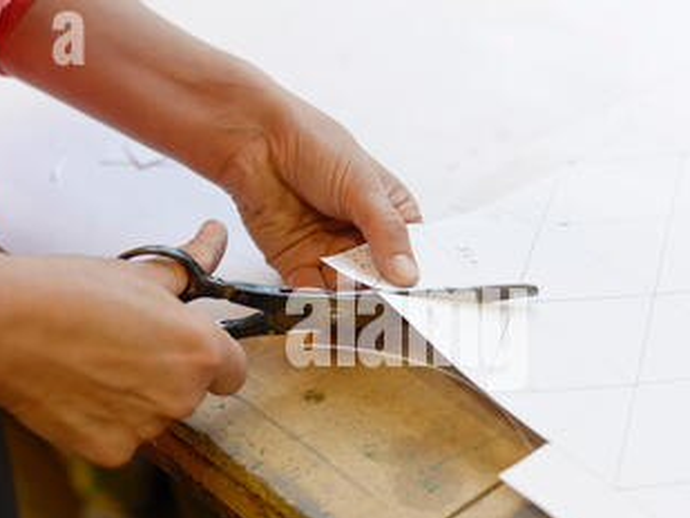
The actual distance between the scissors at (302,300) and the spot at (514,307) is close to twelve centimetres.
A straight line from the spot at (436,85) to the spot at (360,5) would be fifteen centimetres long.
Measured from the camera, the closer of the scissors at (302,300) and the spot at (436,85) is the scissors at (302,300).
